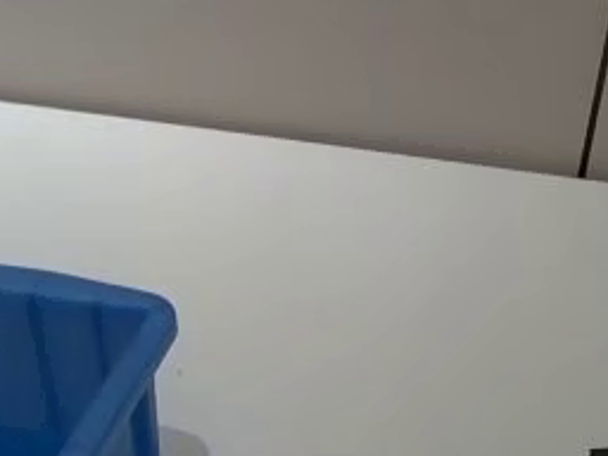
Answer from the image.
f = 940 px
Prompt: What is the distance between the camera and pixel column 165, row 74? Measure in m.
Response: 0.572 m

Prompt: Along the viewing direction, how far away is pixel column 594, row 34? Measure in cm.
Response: 49.4 cm

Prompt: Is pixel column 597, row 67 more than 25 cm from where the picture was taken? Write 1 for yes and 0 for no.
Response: 1

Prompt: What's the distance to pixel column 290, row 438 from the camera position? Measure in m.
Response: 0.367 m

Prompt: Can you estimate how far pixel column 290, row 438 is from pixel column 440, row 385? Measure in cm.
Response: 6.9 cm

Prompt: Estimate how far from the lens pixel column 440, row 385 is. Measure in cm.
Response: 39.1 cm

